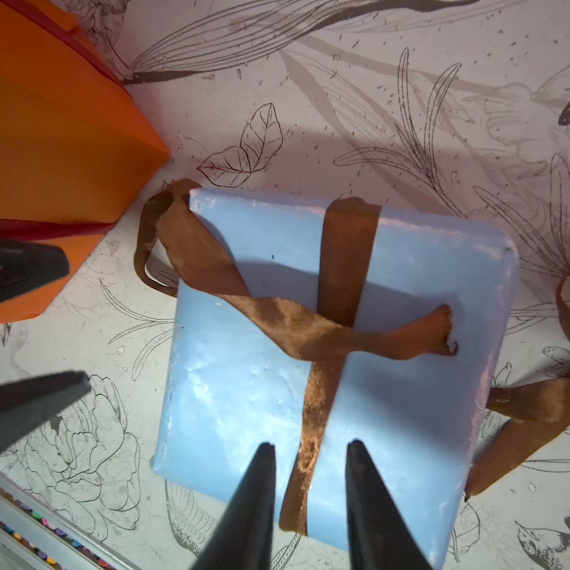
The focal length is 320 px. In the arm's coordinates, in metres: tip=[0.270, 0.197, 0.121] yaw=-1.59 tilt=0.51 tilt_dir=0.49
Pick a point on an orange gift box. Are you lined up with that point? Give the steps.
Orange gift box: pixel (11, 143)
Spot straight below the gripper: (333, 414)
Offset right in the picture ≈ -0.147 m
Offset up in the picture ≈ 0.105 m
Picture right, in the arm's axes = (cos(yaw), sin(yaw)) = (cos(-1.59), sin(-1.59)) = (-0.019, -1.000)
Picture up, in the arm's axes = (-sin(yaw), cos(yaw)) = (1.000, -0.019)
Move = offset right × picture right + offset up × picture up = -0.147 × (-0.019, -1.000) + 0.105 × (1.000, -0.019) = (0.108, 0.145) m
Target = tip + move = (0.270, 0.197) + (0.108, 0.145) = (0.378, 0.342) m
Length of the move = √(0.108² + 0.145²) = 0.181 m
Lined up (within 0.02 m)? 0.181 ≥ 0.02, so no
